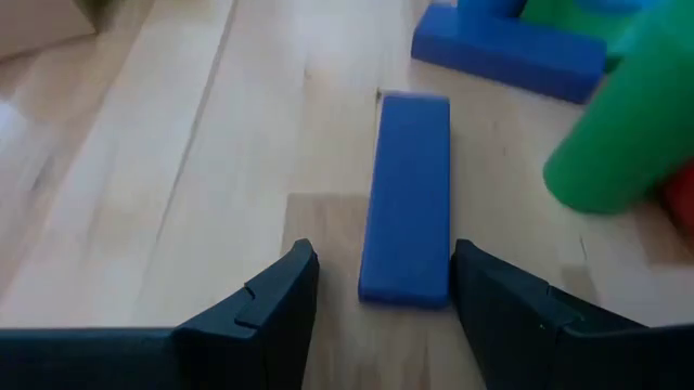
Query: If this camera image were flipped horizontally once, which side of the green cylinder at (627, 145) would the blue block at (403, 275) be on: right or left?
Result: Right
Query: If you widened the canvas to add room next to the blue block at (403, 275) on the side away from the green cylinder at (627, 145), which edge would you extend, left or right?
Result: Left
